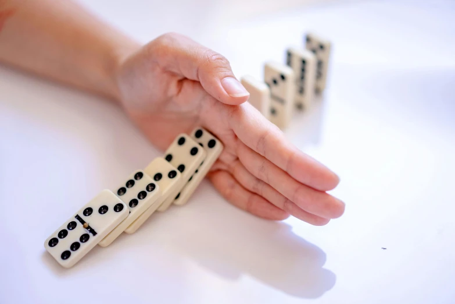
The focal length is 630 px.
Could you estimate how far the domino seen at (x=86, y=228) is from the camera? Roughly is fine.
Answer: 32cm
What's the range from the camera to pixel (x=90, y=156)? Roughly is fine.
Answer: 37cm
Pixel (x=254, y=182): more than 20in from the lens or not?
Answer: no
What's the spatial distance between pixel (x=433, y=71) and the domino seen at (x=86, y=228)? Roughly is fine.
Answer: 26cm
